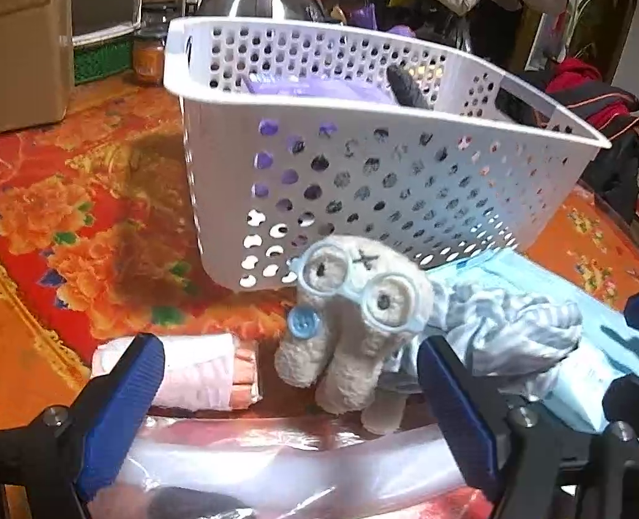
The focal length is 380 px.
So how far away from us is the pink-white roll located at (203, 371) in this picture? Reply in plain English. The estimated depth of the pink-white roll located at (203, 371) from the camera is 14.5 centimeters.
For this image, determine the depth of the white perforated basket located at (362, 193). Reply in plain English. The distance between the lens and the white perforated basket located at (362, 193) is 17.1 centimeters.
Find a light blue pack. Give the pixel, then the depth in cm. (582, 377), 13.9 centimeters
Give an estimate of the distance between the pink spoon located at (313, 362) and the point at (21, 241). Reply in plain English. I don't see any pink spoon in this image.
depth of the point at (238, 227)
Reply in plain English. The distance between the camera and the point at (238, 227) comes out to 16.9 centimeters.
